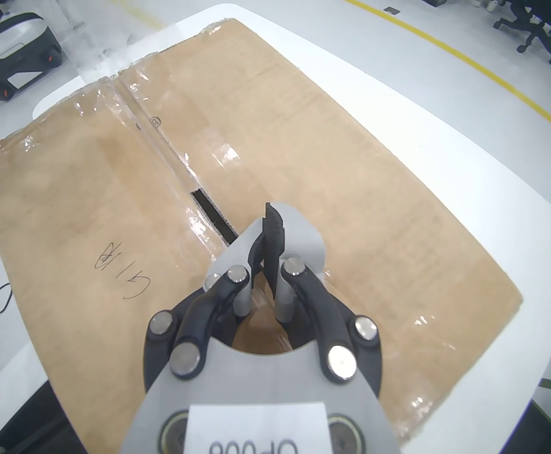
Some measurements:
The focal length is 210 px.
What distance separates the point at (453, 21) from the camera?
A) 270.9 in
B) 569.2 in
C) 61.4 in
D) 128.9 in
C) 61.4 in
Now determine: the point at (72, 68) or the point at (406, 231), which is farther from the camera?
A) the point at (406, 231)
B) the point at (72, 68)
B) the point at (72, 68)
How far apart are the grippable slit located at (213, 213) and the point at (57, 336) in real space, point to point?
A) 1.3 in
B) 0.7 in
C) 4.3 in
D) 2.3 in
C) 4.3 in
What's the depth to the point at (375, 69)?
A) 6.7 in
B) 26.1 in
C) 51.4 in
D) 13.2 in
C) 51.4 in
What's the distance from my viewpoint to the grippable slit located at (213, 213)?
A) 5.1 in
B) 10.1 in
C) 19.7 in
A) 5.1 in
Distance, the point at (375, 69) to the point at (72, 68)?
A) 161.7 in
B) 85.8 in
B) 85.8 in
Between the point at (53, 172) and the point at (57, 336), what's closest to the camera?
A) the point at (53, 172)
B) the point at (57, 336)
B) the point at (57, 336)
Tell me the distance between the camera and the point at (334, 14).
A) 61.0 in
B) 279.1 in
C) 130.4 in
A) 61.0 in
